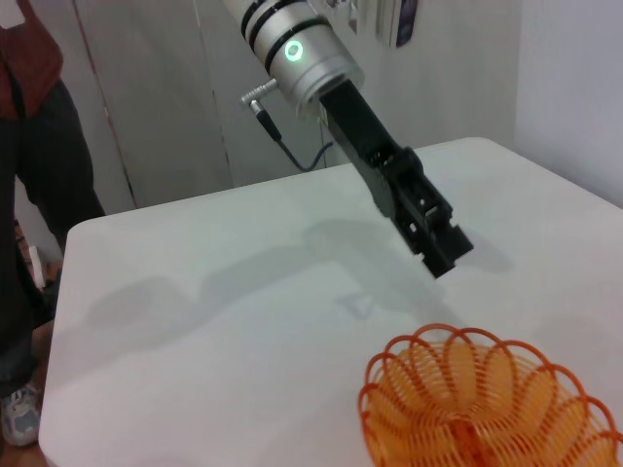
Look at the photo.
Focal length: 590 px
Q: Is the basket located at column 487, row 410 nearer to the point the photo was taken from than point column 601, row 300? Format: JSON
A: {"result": true}
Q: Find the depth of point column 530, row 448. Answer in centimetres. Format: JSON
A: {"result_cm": 36.6}
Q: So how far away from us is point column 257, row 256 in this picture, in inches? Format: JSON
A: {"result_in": 25.7}
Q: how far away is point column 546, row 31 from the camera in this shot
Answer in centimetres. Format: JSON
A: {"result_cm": 75.7}
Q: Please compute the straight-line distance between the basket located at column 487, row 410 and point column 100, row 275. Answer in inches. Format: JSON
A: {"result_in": 17.1}
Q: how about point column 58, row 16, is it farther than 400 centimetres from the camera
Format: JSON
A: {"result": false}
